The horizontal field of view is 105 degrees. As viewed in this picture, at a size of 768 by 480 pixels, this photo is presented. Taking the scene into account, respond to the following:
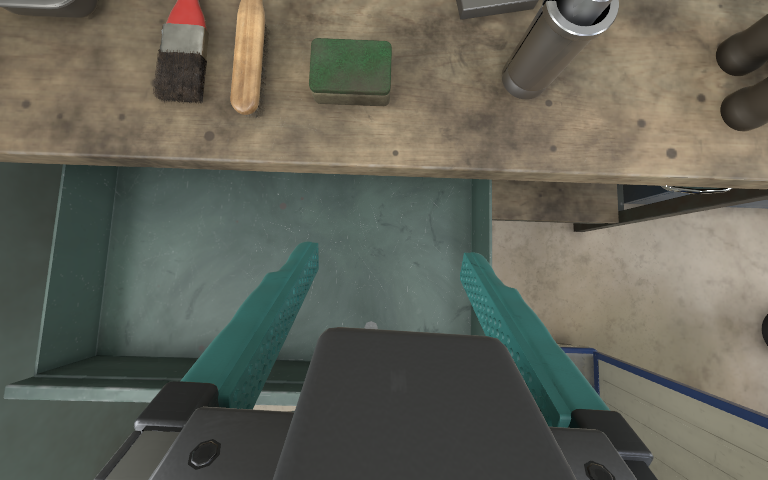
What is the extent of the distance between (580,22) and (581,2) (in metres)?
0.019

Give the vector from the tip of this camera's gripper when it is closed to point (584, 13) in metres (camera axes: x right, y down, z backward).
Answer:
(0.174, -0.213, -0.094)

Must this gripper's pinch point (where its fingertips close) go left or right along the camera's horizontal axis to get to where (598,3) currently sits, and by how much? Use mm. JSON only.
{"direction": "right", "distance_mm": 179}

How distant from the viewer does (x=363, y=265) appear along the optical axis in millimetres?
506

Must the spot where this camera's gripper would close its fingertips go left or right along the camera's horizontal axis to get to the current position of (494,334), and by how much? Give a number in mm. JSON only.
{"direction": "right", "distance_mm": 40}

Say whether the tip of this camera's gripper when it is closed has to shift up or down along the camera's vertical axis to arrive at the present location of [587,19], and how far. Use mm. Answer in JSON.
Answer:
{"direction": "up", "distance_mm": 212}

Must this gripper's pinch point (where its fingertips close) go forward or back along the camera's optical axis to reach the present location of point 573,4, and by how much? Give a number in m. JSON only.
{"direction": "forward", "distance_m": 0.093}

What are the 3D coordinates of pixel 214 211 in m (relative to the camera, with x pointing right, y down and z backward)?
(-0.293, -0.049, -0.510)

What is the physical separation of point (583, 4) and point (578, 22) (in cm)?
1.7

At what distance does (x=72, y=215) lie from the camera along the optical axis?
17.33 inches

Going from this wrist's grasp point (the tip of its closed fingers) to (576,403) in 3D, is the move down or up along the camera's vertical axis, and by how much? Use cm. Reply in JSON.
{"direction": "down", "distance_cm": 3.0}

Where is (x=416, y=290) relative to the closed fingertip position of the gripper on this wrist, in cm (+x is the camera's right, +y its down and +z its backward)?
(5.2, 7.4, -33.5)

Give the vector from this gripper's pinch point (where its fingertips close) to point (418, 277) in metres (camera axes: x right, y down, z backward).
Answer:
(0.055, 0.052, -0.338)

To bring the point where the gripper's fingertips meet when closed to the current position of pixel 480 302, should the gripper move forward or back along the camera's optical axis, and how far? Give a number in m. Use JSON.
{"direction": "back", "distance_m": 0.034}

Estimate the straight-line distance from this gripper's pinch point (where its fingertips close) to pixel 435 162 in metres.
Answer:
0.235

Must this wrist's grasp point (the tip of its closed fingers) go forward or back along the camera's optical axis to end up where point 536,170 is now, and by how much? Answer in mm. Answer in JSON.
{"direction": "forward", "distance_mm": 201}

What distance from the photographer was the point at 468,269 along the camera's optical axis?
15.5 centimetres

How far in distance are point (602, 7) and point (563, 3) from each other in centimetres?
3.2

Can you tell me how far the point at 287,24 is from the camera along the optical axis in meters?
0.382

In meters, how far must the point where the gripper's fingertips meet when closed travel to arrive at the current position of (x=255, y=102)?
0.281
